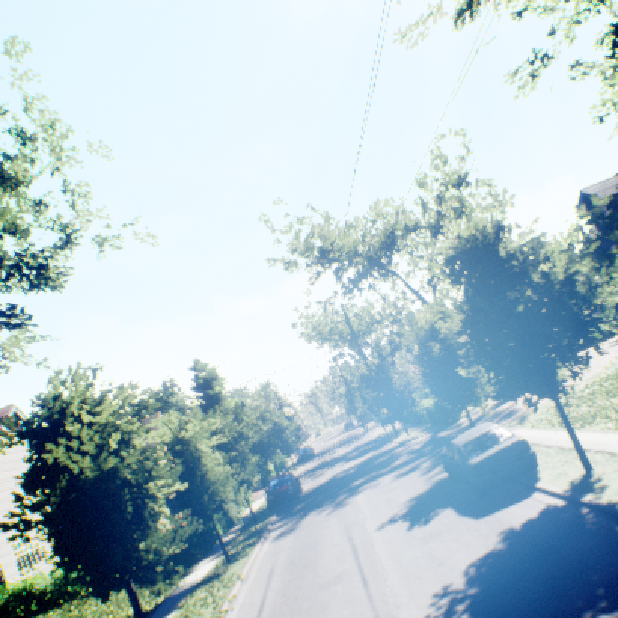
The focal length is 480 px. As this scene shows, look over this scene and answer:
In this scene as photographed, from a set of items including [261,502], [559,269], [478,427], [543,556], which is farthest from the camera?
[261,502]

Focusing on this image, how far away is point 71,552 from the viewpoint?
10.3 meters

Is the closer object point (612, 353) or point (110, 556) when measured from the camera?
point (110, 556)

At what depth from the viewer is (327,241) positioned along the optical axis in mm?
39717

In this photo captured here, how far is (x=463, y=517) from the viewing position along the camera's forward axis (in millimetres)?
11718

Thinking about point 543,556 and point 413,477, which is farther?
point 413,477

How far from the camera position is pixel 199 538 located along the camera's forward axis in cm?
2255

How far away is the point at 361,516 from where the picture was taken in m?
16.9

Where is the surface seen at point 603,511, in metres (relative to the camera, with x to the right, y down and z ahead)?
(5.70, 3.93, 8.39)

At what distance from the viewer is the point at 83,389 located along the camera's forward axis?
12588 mm

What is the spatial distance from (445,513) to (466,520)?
57.5 inches

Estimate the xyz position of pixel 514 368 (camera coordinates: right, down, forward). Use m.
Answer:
(4.95, 1.46, 10.95)

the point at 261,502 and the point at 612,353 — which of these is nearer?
the point at 612,353

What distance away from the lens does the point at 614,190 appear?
31513 millimetres

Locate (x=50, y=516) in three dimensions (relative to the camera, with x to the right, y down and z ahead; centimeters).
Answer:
(-537, 443, 1040)

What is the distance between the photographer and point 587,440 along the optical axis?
43.6 ft

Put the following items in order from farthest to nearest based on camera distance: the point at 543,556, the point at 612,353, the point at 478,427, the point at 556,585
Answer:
the point at 612,353 → the point at 478,427 → the point at 543,556 → the point at 556,585

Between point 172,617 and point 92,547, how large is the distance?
4993 mm

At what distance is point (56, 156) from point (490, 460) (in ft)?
53.6

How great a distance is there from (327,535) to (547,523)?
9.06 meters

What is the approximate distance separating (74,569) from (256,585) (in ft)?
18.0

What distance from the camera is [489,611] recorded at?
6815 millimetres

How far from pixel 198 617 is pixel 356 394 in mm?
56549
